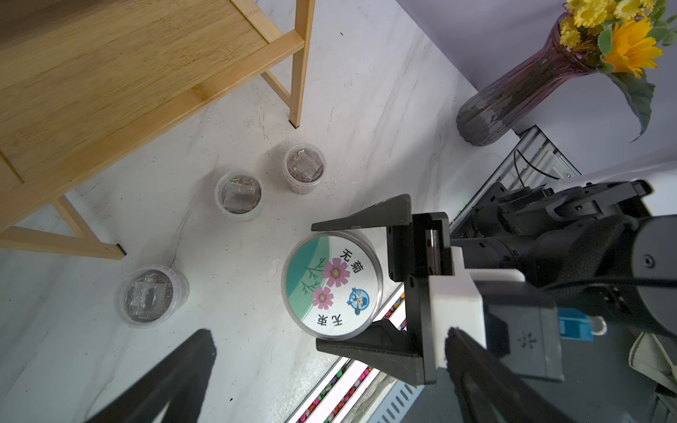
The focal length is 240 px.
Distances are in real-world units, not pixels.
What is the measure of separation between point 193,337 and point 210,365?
0.016 m

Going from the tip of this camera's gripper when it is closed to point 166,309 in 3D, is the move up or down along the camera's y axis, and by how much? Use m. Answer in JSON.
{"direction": "down", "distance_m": 0.066}

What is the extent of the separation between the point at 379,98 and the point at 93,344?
0.609 m

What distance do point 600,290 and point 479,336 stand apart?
3.70 inches

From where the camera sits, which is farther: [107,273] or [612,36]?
[107,273]

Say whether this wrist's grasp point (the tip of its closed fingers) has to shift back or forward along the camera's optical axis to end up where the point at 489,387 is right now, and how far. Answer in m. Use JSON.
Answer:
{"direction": "back", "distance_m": 0.022}

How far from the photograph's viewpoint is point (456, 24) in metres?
0.566

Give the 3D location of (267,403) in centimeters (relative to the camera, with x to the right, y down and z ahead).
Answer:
(-9.4, 26.3, 34.2)

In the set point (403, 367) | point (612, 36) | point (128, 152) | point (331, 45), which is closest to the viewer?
point (403, 367)

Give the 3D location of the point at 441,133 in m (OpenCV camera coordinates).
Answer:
(0.242, -0.156, 0.528)

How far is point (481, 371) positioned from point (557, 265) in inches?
4.72

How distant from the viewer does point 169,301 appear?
0.971ft

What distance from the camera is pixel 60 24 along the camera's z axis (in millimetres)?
237

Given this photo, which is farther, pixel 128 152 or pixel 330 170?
pixel 330 170

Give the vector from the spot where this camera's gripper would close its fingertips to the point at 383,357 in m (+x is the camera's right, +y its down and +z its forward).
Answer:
(0.037, 0.052, 0.080)

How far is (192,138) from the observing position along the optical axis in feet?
1.345

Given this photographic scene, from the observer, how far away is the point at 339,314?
7.53 inches

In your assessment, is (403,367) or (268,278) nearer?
(403,367)

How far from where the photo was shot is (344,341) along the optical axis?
0.630 feet

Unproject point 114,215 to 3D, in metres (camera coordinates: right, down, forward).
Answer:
(-0.330, 0.010, 0.358)

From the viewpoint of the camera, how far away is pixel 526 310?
0.321 feet

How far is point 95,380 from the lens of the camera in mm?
310

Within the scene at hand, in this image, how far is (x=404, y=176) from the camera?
1.576 ft

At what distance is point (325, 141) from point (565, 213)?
1.174 feet

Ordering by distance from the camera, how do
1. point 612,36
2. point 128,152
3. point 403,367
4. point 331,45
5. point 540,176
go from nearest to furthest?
1. point 403,367
2. point 128,152
3. point 612,36
4. point 331,45
5. point 540,176

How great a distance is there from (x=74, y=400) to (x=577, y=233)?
548 millimetres

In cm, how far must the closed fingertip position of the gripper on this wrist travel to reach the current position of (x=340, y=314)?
10.0
